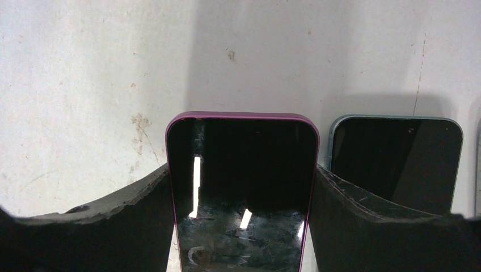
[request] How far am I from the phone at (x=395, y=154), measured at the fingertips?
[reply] 9.0 cm
